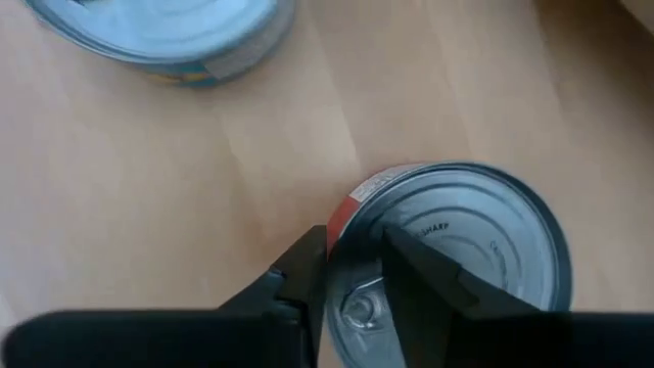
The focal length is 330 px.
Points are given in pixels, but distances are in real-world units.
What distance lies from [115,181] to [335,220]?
78 mm

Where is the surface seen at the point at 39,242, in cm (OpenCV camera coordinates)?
(-9.9, 2.1, 11.4)

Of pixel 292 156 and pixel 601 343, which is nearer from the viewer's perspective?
pixel 601 343

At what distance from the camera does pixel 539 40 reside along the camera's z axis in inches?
5.27

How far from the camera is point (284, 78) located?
121 mm

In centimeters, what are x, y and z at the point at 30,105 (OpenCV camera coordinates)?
(-9.9, -2.6, 11.0)

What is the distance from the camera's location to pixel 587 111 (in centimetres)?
14.0

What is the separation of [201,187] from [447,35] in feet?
0.358

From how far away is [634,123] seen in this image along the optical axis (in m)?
0.143

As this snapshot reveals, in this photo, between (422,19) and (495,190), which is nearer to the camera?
(495,190)

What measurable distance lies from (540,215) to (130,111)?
0.139 metres

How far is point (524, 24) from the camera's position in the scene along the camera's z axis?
13.2 centimetres

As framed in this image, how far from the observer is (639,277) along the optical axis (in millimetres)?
150

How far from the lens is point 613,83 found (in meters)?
0.140

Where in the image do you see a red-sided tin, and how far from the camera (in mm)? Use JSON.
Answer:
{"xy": [480, 235], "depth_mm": 100}

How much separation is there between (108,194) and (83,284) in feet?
0.110

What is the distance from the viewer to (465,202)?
9.9cm

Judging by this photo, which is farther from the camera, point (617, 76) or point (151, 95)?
point (617, 76)
